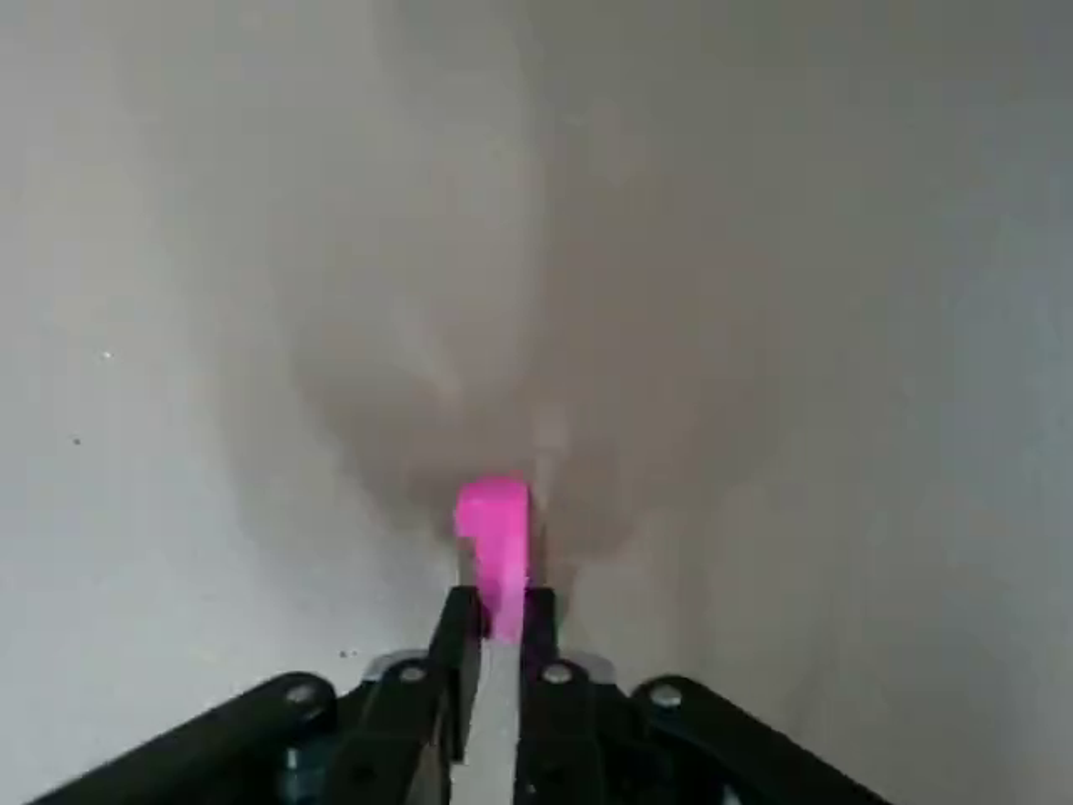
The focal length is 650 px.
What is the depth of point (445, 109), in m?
0.133
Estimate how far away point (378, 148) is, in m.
0.135
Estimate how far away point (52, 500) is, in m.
0.159
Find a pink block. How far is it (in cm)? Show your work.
Position in the image: (493, 503)
Endpoints: (492, 478), (492, 638)
Size in pixels = 638 - 478 = 160 px
Physical size ≈ 3.8 cm
Distance = focal length × physical size / size in pixels = 650 × 3.8 / 160 = 15.4 cm
